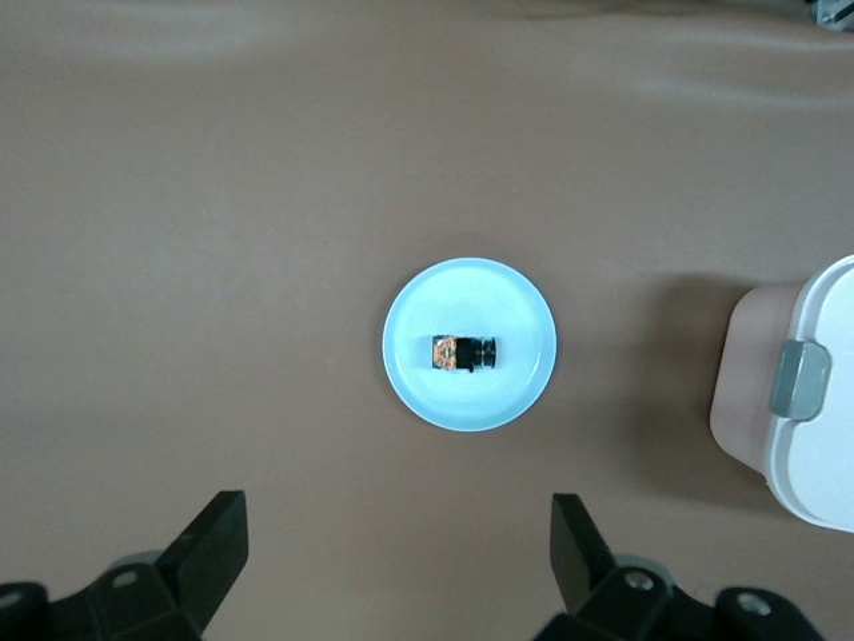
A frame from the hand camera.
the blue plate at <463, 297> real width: 185 millimetres
